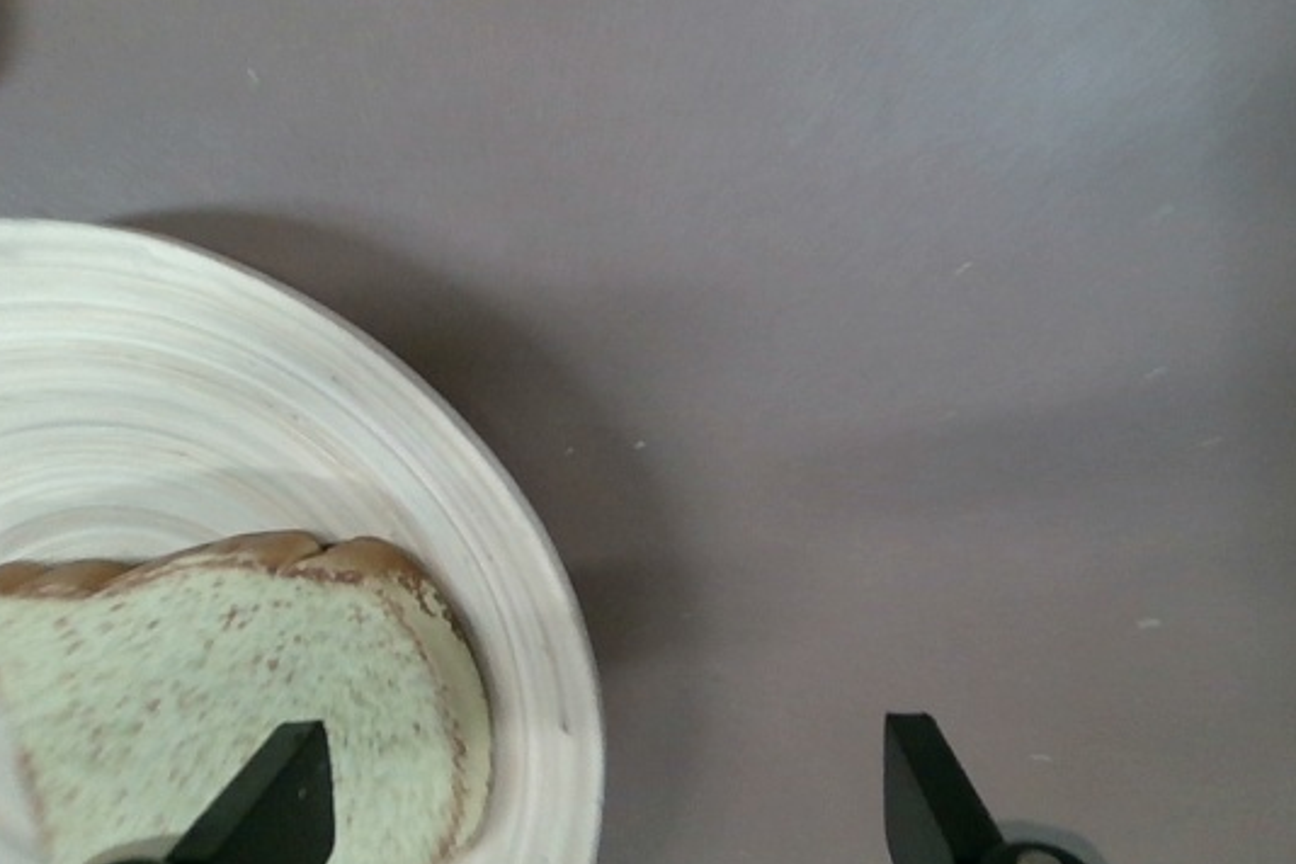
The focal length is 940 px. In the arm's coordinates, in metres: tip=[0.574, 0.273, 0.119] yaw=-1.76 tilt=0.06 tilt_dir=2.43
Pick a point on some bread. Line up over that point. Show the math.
Bread: pixel (202, 702)
Going straight down, the gripper lands at: (644, 519)
Offset right in the picture ≈ -0.123 m
Offset up in the picture ≈ -0.041 m
Picture right, in the arm's axes = (cos(yaw), sin(yaw)) = (cos(-1.76), sin(-1.76)) = (-0.188, -0.982)
Picture up, in the arm's axes = (-sin(yaw), cos(yaw)) = (0.982, -0.188)
Move = offset right × picture right + offset up × picture up = -0.123 × (-0.188, -0.982) + (-0.041) × (0.982, -0.188) = (-0.017, 0.128) m
New position = tip + move = (0.574, 0.273) + (-0.017, 0.128) = (0.557, 0.401) m
Length of the move = √((-0.017)² + 0.128²) = 0.129 m
Lined up already (within 0.02 m)? 0.129 ≥ 0.02, so no
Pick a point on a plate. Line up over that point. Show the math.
Plate: pixel (129, 365)
Going straight down, the gripper lands at: (644, 519)
Offset right in the picture ≈ -0.134 m
Offset up in the picture ≈ 0.054 m
Picture right, in the arm's axes = (cos(yaw), sin(yaw)) = (cos(-1.76), sin(-1.76)) = (-0.188, -0.982)
Picture up, in the arm's axes = (-sin(yaw), cos(yaw)) = (0.982, -0.188)
Move = offset right × picture right + offset up × picture up = -0.134 × (-0.188, -0.982) + 0.054 × (0.982, -0.188) = (0.078, 0.121) m
New position = tip + move = (0.574, 0.273) + (0.078, 0.121) = (0.652, 0.394) m
Length of the move = √(0.078² + 0.121²) = 0.144 m
Lined up already (within 0.02 m)? 0.144 ≥ 0.02, so no
